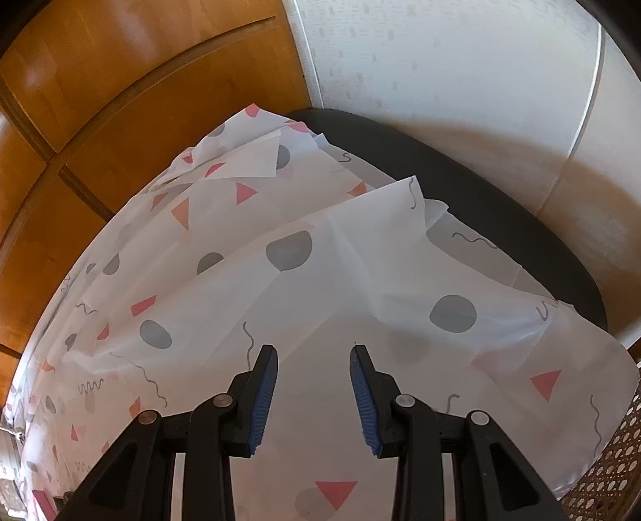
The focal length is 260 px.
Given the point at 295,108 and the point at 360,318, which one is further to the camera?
the point at 295,108

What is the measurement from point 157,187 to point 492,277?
395mm

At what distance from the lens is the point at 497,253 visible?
186mm

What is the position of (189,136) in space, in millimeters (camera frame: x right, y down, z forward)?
(-188, -186, 308)

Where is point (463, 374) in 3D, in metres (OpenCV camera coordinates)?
(0.098, 0.075, 0.142)

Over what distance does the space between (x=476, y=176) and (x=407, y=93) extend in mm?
134

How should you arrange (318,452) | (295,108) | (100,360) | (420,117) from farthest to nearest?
(295,108)
(420,117)
(100,360)
(318,452)

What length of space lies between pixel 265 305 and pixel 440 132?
0.923 ft

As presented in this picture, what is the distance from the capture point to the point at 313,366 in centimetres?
16.5

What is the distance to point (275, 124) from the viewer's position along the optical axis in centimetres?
26.2

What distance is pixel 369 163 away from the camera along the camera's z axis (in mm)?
266

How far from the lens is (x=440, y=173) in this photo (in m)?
0.25

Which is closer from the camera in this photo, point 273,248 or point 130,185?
point 273,248

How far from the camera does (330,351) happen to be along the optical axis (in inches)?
6.63

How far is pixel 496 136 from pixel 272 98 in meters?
0.33

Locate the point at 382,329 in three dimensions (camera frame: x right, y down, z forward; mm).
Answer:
(43, 47, 169)

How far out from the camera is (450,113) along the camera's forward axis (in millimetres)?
233

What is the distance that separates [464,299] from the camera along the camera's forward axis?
0.14m

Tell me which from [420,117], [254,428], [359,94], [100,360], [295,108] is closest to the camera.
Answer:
[254,428]

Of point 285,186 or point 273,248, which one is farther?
point 285,186

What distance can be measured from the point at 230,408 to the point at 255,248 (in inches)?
4.36

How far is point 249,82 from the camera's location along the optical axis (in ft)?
1.02

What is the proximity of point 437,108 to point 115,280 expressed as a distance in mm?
418
